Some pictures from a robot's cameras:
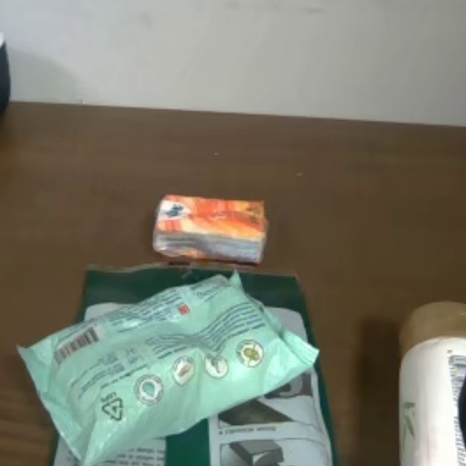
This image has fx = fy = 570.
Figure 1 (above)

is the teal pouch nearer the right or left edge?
left

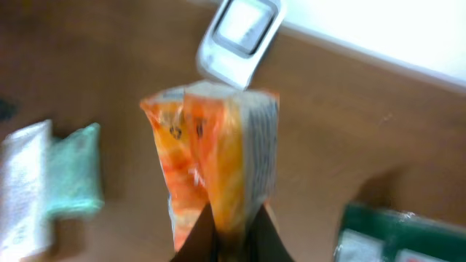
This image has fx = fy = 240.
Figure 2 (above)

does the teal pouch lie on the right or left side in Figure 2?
left

